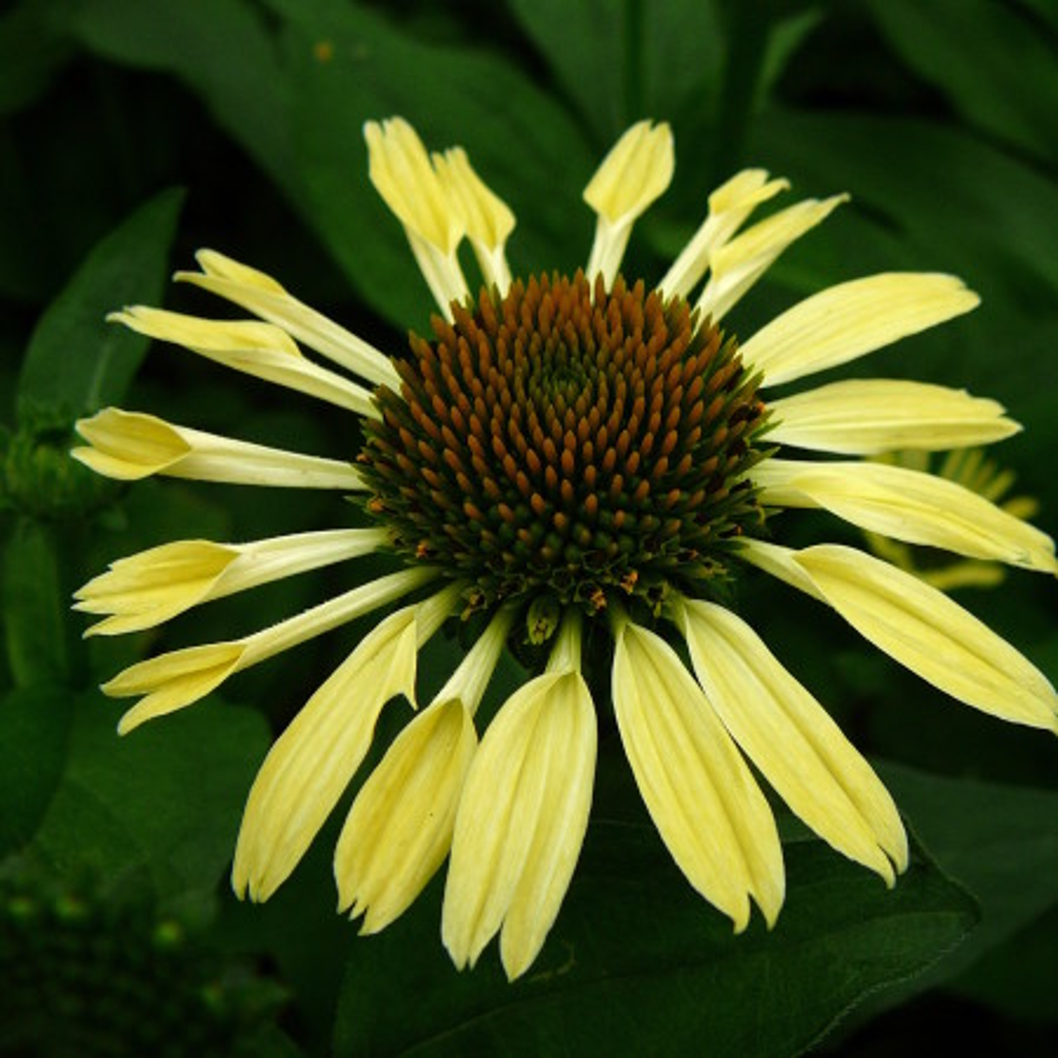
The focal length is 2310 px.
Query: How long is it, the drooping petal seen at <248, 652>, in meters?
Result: Approximately 0.030 m.
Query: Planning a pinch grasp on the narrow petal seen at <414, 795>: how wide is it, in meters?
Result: Approximately 0.008 m.
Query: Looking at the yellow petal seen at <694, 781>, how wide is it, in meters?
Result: Approximately 0.009 m.
